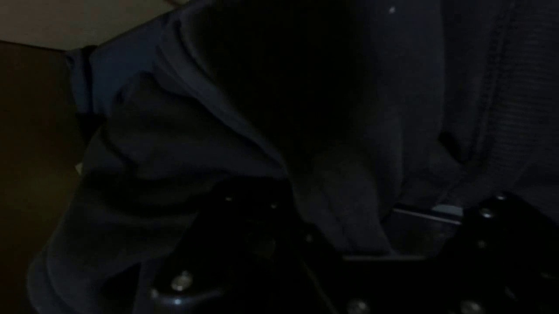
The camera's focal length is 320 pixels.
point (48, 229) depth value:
229 mm
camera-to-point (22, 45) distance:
255 mm
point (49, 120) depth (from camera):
258 mm
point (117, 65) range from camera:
272 mm
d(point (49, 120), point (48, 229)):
89 mm
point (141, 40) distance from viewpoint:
258 mm
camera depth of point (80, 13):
238 mm
